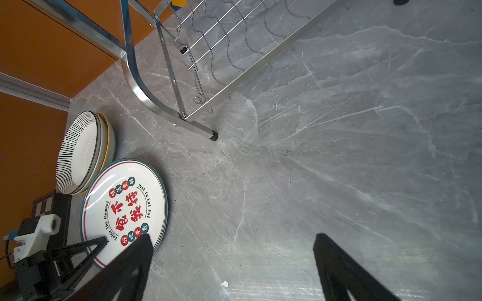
is the yellow-rimmed plate at 110,141 more right than the gripper fingers Answer: no
Advance the TCP 200 mm along its approach direction: would it remain short of the yellow-rimmed plate at 110,141? Answer: yes
